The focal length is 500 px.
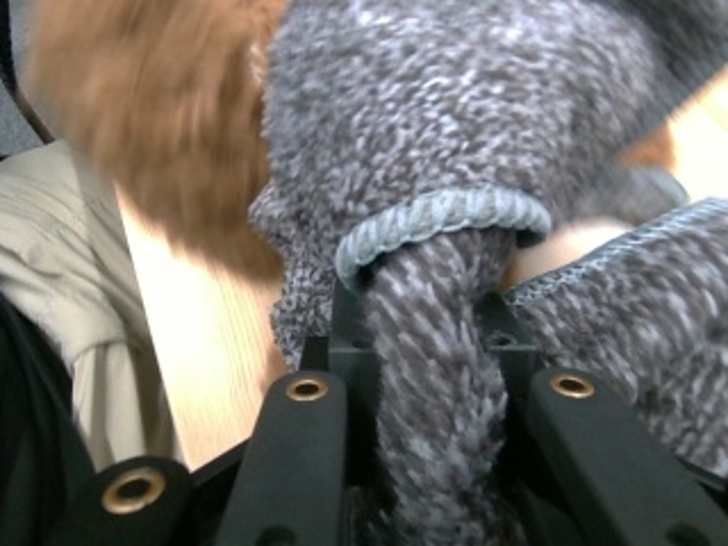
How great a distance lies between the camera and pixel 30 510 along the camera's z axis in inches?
8.14

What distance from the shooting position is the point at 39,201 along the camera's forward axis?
1.150ft

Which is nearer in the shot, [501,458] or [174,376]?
[501,458]

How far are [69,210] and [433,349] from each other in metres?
0.36

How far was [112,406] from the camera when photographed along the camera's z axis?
0.25 m

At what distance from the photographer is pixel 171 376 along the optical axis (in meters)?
0.21

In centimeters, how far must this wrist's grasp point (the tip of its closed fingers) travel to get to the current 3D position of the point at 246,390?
12.4

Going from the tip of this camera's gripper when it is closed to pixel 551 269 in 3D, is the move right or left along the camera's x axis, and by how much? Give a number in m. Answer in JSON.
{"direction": "right", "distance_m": 0.029}

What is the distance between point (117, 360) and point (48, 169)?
0.20m

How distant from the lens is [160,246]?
247mm

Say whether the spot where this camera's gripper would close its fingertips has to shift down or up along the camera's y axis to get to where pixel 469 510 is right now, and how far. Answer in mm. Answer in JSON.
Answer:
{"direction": "down", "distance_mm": 30}

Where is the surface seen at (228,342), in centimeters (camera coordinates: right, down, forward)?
(-6.1, 3.1, 22.3)

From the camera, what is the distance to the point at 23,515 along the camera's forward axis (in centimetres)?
20.4

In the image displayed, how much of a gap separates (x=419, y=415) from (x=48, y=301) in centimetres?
27.6

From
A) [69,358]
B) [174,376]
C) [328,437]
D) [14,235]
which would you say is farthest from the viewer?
[14,235]

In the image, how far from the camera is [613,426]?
0.06 meters

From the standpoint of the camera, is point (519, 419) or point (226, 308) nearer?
point (519, 419)

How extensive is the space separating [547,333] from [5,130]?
139.9 cm

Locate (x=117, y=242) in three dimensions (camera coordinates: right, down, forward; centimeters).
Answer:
(-17.2, -2.1, 34.5)

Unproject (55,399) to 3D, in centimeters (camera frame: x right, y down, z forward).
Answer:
(-15.0, 6.2, 24.0)

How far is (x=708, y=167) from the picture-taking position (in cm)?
27.0

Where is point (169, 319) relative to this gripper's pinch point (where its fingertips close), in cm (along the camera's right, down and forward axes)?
(-9.9, 1.5, 11.6)

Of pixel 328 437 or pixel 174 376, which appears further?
pixel 174 376

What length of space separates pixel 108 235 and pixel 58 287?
68 mm

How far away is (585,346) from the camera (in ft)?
0.31

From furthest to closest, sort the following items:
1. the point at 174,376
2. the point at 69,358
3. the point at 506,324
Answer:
the point at 69,358 → the point at 174,376 → the point at 506,324

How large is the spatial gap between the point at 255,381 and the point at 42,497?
10.6cm
